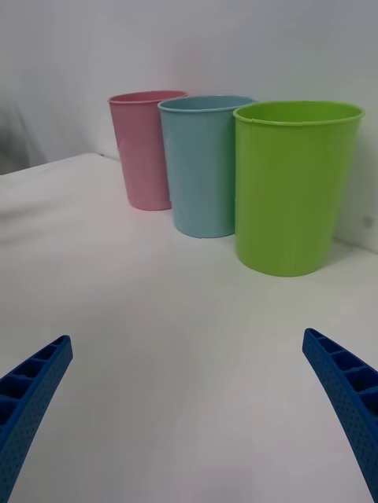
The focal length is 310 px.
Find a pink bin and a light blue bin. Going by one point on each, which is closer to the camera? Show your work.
Pink bin: pixel (137, 124), depth ≈ 57.0 cm
Light blue bin: pixel (198, 142), depth ≈ 46.9 cm
Depths: 46.9 < 57.0
Answer: light blue bin
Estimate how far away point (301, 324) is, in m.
0.39
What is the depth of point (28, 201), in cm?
76.7
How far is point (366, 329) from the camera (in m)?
0.37
